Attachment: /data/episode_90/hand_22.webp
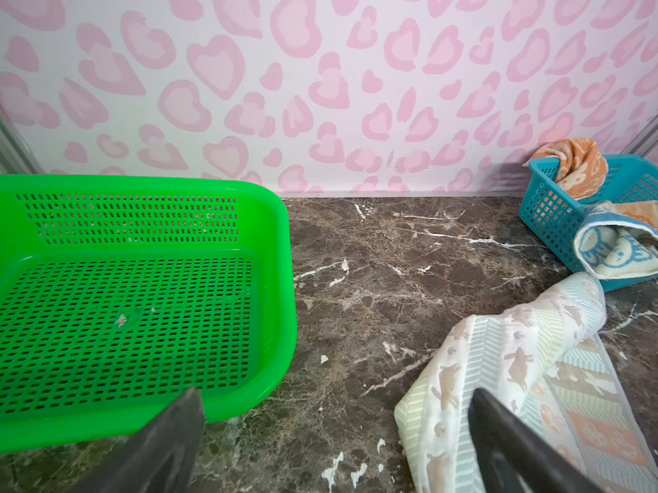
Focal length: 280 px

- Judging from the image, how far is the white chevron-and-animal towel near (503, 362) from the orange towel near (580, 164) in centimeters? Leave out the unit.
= 46.2
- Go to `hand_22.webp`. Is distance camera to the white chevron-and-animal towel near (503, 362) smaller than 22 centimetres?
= No.
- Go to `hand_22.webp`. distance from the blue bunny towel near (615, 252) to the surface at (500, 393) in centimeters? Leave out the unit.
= 28.5
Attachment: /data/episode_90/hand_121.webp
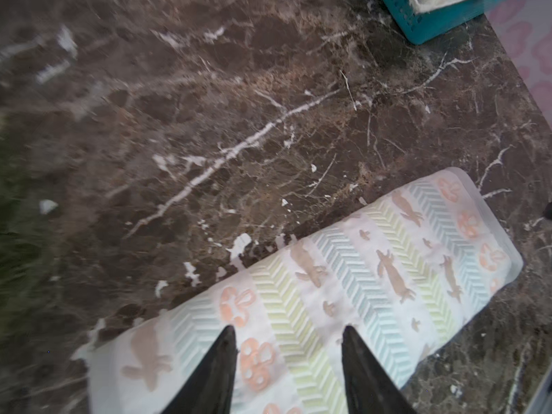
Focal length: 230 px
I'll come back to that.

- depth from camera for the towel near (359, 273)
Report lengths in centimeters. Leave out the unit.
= 19.6
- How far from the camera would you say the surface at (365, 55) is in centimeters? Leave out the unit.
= 31.8
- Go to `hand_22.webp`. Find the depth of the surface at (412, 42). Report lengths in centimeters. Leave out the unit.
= 41.1
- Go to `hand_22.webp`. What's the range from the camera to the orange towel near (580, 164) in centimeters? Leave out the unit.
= 52.4
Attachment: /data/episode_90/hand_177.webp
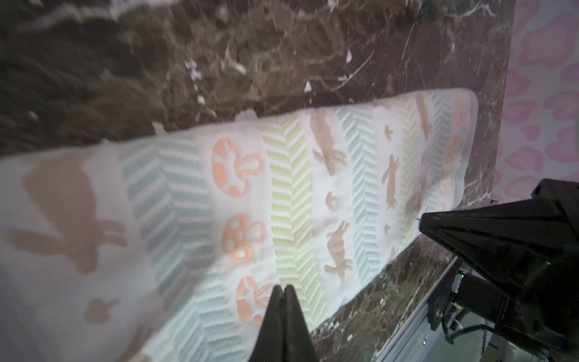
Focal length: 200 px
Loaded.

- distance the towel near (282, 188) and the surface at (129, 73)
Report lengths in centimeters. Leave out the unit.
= 9.1
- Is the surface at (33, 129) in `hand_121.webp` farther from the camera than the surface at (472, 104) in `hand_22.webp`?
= No.
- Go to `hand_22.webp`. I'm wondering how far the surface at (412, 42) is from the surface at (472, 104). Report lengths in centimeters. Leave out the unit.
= 16.6
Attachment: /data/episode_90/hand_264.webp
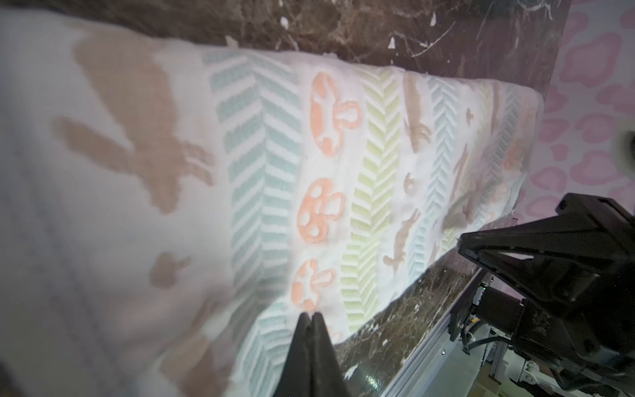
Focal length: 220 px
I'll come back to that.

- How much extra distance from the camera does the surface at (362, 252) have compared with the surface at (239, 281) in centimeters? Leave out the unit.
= 4.5
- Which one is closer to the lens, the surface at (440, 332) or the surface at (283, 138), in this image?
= surface at (283, 138)
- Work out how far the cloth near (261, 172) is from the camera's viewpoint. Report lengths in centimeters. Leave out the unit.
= 7.5
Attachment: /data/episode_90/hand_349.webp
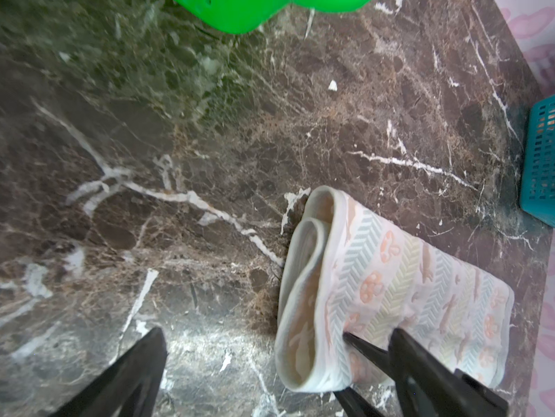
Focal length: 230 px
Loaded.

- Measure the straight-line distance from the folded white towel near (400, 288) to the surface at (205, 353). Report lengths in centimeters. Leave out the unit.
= 18.7
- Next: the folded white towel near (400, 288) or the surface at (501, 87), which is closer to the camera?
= folded white towel near (400, 288)
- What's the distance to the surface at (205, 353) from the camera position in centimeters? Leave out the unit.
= 16.4
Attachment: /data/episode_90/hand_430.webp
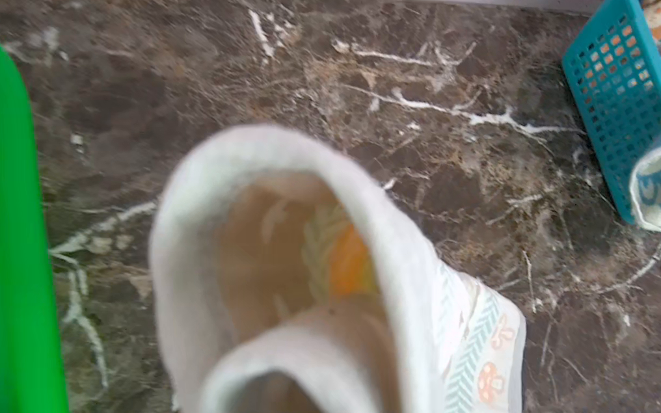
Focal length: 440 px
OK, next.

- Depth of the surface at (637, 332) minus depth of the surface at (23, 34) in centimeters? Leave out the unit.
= 13.5
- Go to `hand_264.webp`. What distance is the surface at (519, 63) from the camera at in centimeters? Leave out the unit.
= 30.2
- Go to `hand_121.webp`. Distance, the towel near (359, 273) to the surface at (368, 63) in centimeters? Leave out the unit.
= 27.4
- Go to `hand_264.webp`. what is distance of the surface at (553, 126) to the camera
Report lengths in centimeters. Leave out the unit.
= 51.9
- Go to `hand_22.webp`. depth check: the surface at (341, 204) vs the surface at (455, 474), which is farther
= surface at (341, 204)
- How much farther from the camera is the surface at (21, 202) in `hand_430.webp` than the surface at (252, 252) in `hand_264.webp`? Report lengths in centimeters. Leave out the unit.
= 10.9
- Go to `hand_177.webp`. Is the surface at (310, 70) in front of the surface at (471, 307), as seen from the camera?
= Yes.
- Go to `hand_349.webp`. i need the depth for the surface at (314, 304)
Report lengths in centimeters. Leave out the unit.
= 17.5
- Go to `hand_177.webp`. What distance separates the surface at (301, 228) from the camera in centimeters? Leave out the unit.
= 13.2
